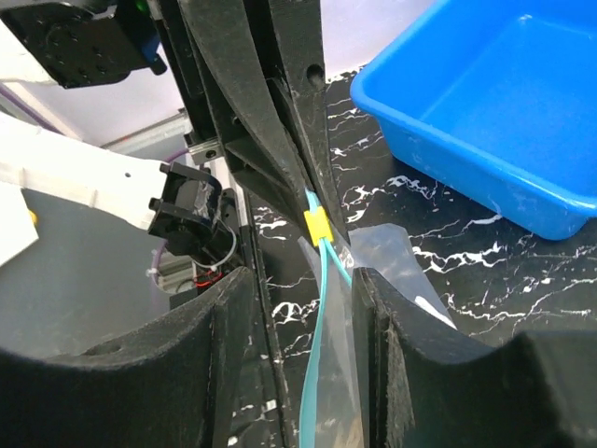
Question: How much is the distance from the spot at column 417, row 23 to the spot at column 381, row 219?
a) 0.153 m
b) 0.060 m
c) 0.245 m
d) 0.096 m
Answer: c

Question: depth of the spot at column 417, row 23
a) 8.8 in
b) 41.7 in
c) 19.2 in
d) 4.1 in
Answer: c

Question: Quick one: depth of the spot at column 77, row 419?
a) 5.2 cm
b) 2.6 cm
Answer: a

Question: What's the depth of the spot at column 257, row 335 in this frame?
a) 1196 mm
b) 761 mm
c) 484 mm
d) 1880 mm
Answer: c

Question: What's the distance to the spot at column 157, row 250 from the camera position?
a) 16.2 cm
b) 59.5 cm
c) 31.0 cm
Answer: b

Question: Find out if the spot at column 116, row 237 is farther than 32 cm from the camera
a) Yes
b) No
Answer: a

